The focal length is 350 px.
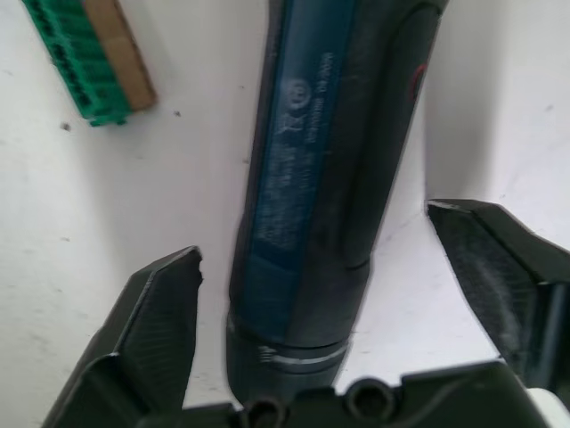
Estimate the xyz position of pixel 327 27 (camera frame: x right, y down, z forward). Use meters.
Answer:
(0.008, -0.036, 0.067)

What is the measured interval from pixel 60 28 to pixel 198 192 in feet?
0.181

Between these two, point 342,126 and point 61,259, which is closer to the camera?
point 342,126

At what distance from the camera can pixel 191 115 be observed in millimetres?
101

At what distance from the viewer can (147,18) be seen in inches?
3.74

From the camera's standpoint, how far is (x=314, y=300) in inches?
3.45

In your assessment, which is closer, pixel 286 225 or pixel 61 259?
pixel 286 225

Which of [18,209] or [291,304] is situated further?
[18,209]

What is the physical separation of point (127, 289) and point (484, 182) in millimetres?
98

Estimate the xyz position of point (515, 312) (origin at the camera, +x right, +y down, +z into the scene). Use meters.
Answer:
(0.045, 0.019, 0.068)

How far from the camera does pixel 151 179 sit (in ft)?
0.364

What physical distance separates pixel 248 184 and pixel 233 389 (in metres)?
0.064

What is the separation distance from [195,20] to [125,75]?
0.027 m

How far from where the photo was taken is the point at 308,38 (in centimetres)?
6.8

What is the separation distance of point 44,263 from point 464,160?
0.153 meters

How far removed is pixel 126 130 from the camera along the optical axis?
10.9 centimetres

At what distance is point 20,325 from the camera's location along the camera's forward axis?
0.149 meters

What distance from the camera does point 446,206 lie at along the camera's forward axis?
0.304 feet

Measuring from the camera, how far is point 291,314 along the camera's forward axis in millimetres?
88

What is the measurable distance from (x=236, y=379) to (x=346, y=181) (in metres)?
0.067

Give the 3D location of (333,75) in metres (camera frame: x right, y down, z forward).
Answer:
(0.009, -0.027, 0.068)
